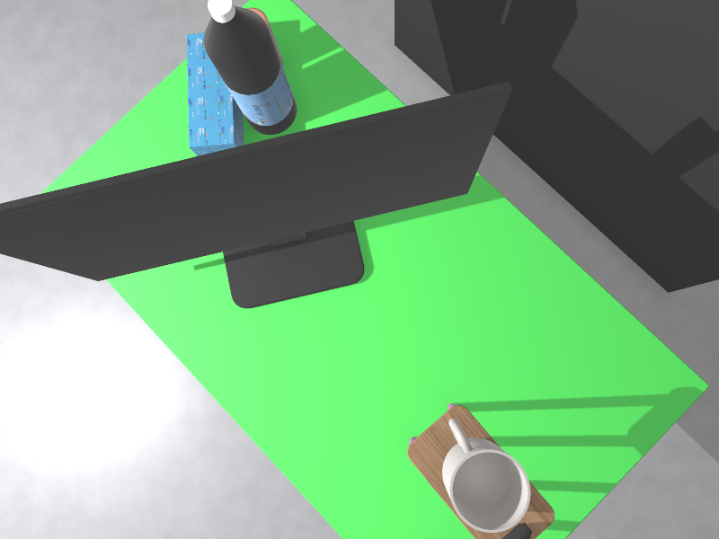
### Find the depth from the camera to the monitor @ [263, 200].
The estimated depth of the monitor @ [263, 200] from the camera is 719mm.

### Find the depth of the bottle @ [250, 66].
The estimated depth of the bottle @ [250, 66] from the camera is 807mm.

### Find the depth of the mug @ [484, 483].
The estimated depth of the mug @ [484, 483] from the camera is 768mm.

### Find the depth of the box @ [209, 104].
The estimated depth of the box @ [209, 104] from the camera is 977mm.

